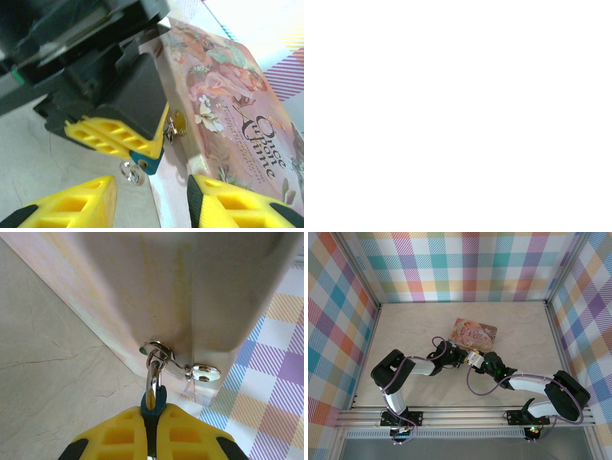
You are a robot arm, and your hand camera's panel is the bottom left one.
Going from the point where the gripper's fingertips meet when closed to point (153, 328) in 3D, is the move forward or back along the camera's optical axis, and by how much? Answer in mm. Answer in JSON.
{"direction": "back", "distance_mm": 19}

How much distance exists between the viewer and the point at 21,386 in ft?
0.295

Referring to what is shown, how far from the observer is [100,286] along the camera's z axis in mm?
66

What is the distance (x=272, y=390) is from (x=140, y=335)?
2.106ft

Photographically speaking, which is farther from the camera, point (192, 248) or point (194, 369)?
point (194, 369)

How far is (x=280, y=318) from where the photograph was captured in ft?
1.952

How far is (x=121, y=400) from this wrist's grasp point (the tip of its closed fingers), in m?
0.114

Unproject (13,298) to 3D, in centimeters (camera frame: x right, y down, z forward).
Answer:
(-5.5, -1.9, 7.4)

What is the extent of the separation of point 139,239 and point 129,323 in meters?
0.045

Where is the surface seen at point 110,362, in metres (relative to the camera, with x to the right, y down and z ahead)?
(-0.032, 0.013, 0.156)

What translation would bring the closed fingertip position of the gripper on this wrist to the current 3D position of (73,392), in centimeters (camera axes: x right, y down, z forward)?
(-5.2, -0.4, 3.3)

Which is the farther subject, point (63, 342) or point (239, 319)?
point (63, 342)

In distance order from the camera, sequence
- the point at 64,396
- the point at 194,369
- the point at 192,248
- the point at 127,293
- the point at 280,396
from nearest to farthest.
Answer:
the point at 192,248
the point at 127,293
the point at 194,369
the point at 64,396
the point at 280,396

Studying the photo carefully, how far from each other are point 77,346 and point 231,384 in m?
0.608

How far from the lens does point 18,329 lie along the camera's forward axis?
0.080m

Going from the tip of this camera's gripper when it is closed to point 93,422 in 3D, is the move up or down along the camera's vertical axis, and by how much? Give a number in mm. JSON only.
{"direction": "down", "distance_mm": 32}

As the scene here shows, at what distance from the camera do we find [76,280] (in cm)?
7.0

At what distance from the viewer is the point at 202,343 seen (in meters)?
0.066

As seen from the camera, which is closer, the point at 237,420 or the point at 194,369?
the point at 194,369

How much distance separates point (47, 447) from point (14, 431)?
0.034 meters

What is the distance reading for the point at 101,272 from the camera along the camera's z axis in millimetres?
58

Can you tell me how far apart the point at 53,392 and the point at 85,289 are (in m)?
0.069

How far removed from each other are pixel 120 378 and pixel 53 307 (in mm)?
105

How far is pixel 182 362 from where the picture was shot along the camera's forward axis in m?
0.091

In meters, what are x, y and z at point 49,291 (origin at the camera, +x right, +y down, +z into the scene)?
(-0.047, -0.026, 0.087)

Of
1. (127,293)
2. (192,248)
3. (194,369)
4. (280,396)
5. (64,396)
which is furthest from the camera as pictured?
(280,396)

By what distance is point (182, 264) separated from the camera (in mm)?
40
